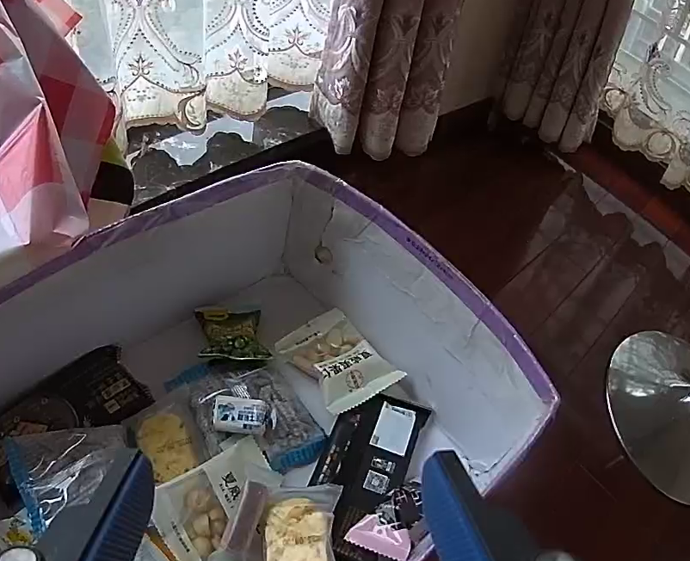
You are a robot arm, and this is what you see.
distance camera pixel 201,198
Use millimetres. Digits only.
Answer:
332
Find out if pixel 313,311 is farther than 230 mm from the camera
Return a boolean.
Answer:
true
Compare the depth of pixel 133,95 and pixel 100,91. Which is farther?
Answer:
pixel 133,95
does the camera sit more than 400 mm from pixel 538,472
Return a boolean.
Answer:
true
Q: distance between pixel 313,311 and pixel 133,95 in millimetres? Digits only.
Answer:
825
